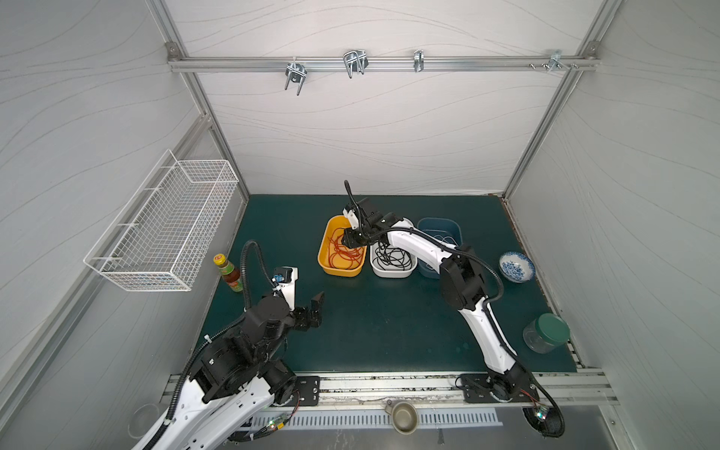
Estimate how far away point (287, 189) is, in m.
1.234
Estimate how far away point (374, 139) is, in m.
1.049
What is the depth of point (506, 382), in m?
0.645
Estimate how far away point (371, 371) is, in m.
0.784
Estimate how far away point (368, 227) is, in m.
0.781
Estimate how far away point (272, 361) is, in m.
0.676
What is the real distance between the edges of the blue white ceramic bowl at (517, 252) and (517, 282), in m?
0.109
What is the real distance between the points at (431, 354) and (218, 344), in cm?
59.7
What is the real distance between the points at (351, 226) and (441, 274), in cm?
38.4
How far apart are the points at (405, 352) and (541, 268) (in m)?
0.644
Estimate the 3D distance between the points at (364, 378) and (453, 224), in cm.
62.0
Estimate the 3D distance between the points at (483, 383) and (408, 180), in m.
0.782
